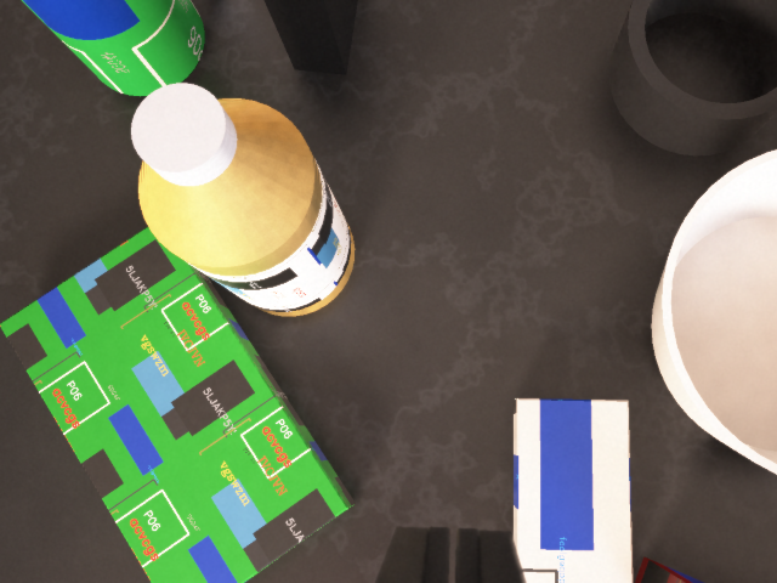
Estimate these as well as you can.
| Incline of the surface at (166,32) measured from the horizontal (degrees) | 90° |
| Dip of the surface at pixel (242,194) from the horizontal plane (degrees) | 58° |
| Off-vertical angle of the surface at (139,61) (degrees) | 0° |
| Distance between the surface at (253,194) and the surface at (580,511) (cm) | 20.7 cm |
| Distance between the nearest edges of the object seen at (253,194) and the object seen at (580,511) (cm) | 10.6 cm |
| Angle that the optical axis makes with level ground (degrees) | 78° |
